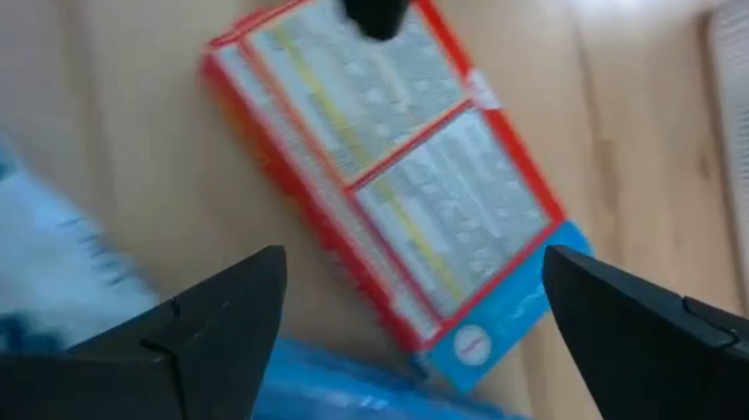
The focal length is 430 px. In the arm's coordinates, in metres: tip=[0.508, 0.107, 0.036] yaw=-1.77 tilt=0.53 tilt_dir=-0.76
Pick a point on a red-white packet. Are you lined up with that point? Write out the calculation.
Red-white packet: at (388, 187)
Spot straight below the gripper: (405, 265)
Gap right in the image ≈ -0.006 m
Gap up in the image ≈ 0.023 m
Image right, in the arm's axes = (cos(yaw), sin(yaw)) = (cos(-1.77), sin(-1.77)) = (-0.198, -0.980)
Image up, in the arm's axes = (-sin(yaw), cos(yaw)) = (0.980, -0.198)
Move = gap right * image right + gap up * image up = -0.006 * (-0.198, -0.980) + 0.023 * (0.980, -0.198) = (0.024, 0.001) m
New position = tip + move = (0.508, 0.107) + (0.024, 0.001) = (0.532, 0.108) m
Length of the move = sqrt(0.024^2 + 0.001^2) = 0.024 m
Lined up (within 0.02 m)? 0.024 >= 0.02, so no
